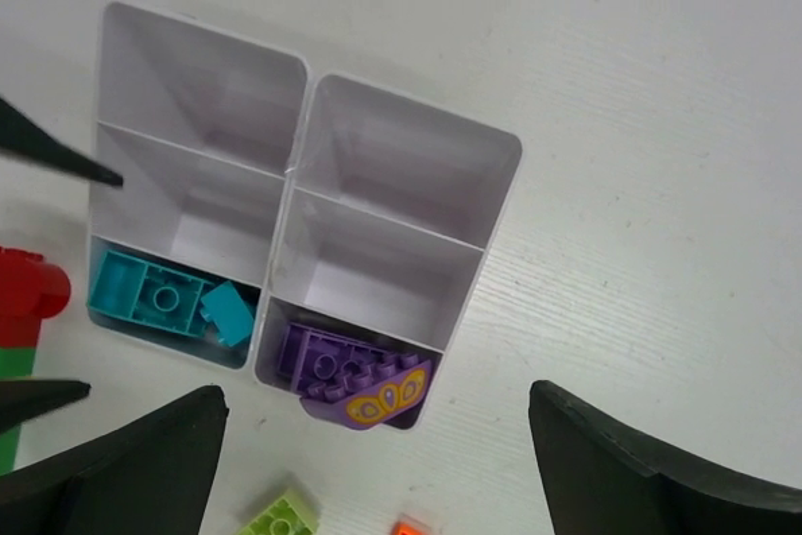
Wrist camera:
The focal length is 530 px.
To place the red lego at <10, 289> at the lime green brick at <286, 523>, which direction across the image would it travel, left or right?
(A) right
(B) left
A

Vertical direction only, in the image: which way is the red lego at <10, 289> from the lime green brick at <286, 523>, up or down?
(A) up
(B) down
A

